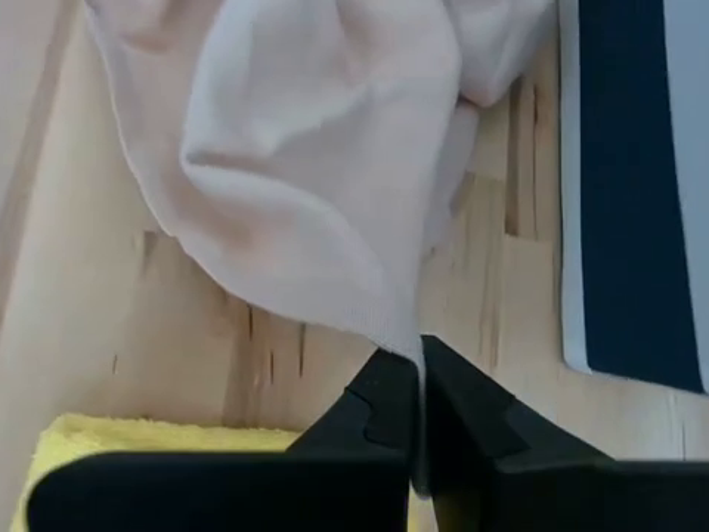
<question>Estimate the depth separation of point x=616, y=447 relative to point x=53, y=67. Give it in inches. Answer in JSON.</question>
<answer>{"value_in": 2.3}</answer>
<question>From the camera's point of view, is point x=448, y=277 or point x=83, y=129 farther away? Answer in JSON.</question>
<answer>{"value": "point x=448, y=277"}</answer>
<question>Which is at less depth: point x=68, y=438 or point x=142, y=219? Answer in JSON.</question>
<answer>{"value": "point x=68, y=438"}</answer>
<question>Is the separation between point x=681, y=361 and the camera under 5 inches? Answer in JSON.</question>
<answer>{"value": false}</answer>
<question>Can you estimate how far point x=68, y=438 is from point x=616, y=447 (inches)? Answer in JSON.</question>
<answer>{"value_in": 10.7}</answer>
<question>How far do you reckon point x=142, y=219 is from point x=53, y=67 (inches)? Answer in JSON.</question>
<answer>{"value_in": 2.9}</answer>
